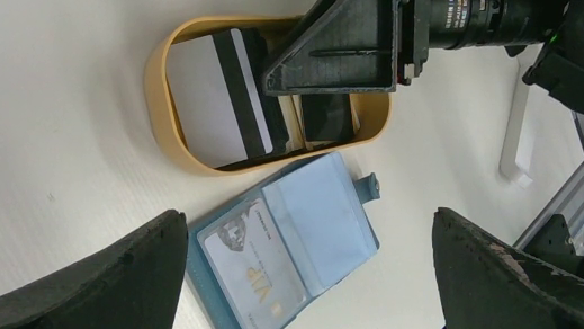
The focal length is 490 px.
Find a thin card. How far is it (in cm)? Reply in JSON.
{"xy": [254, 270], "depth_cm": 34.7}
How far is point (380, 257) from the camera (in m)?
0.44
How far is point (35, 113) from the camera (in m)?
0.28
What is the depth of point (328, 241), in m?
0.39
